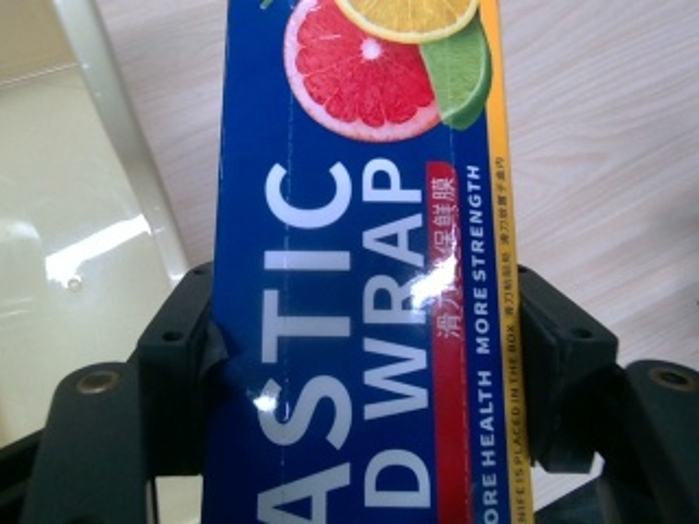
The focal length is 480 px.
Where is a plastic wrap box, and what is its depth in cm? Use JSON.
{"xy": [372, 271], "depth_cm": 8.2}
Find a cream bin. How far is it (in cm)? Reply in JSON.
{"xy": [12, 206], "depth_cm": 30.9}
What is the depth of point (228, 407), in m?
0.08
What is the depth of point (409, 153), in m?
0.09
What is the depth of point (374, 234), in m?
0.08
